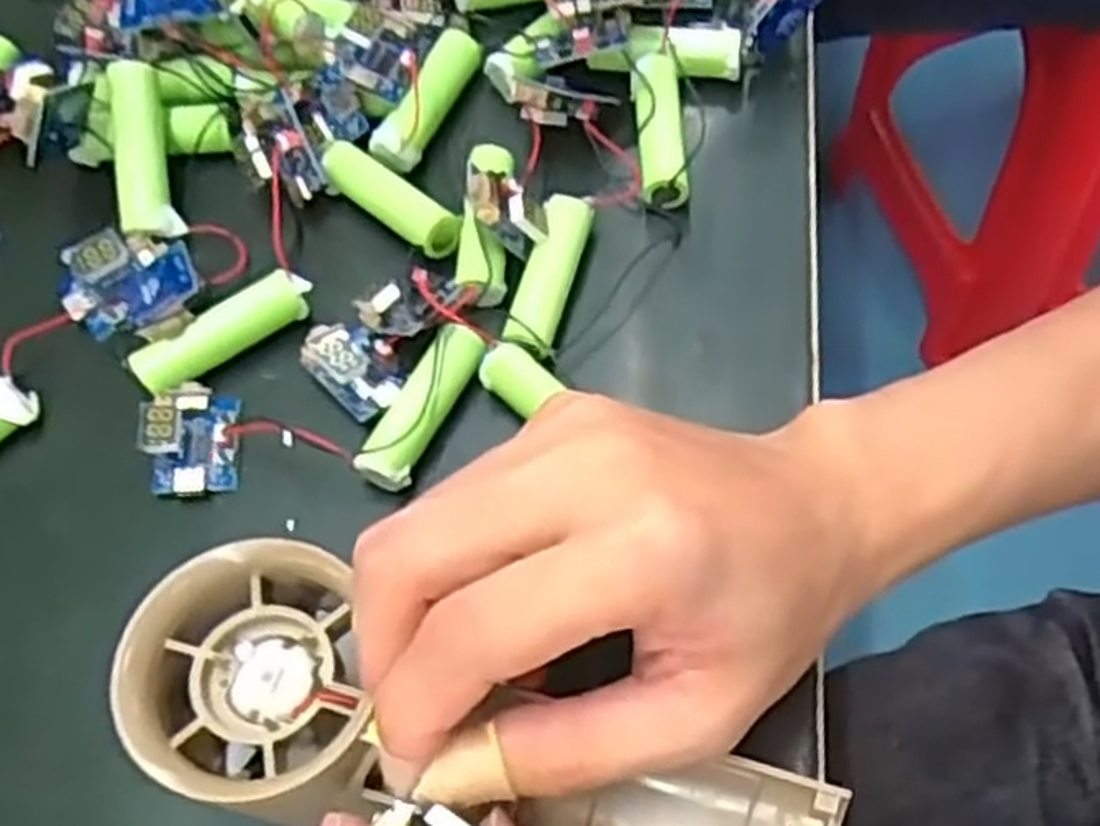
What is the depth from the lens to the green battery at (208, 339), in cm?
31.8
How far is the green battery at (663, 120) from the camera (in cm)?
34.5
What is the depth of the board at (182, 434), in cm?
30.9
